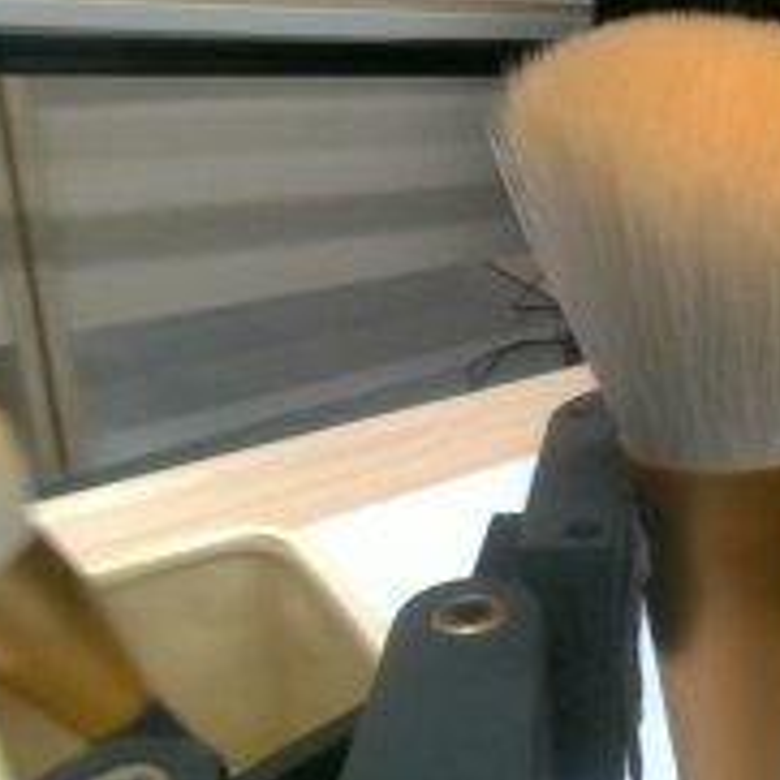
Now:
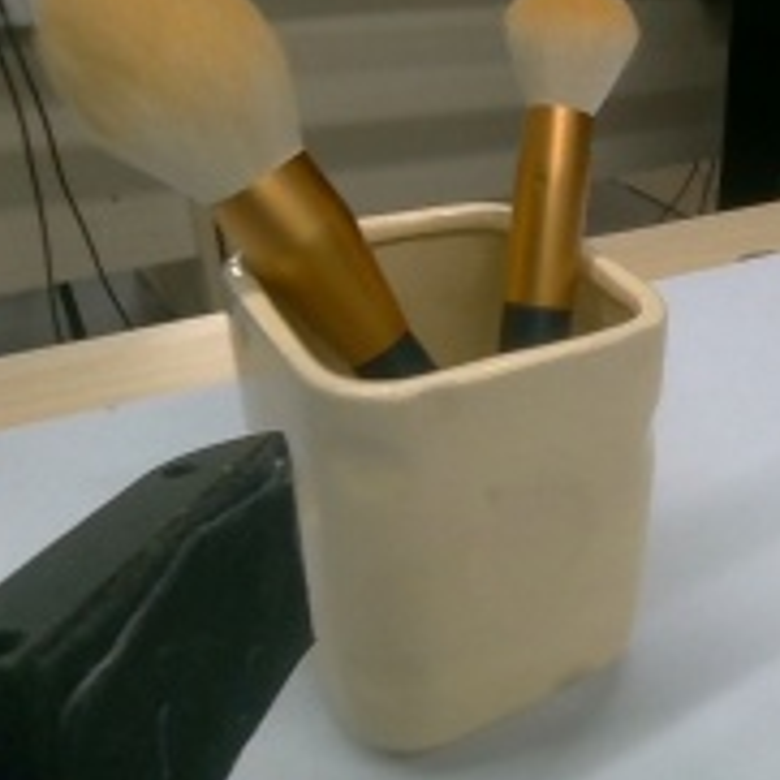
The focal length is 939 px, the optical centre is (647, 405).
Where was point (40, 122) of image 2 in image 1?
out of view
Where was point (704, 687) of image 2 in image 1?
out of view
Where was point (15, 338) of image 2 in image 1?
out of view
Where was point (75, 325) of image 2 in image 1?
out of view
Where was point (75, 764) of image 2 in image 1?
on the gripper
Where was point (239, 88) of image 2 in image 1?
out of view
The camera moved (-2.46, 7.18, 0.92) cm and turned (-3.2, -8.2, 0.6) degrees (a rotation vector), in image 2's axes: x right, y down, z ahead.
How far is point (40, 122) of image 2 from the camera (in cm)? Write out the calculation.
Match in image 1: out of view, so can't triangulate
Depth by eye ~ 118.3 cm
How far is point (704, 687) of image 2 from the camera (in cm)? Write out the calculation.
Match in image 1: out of view, so can't triangulate
Depth by eye ~ 25.6 cm
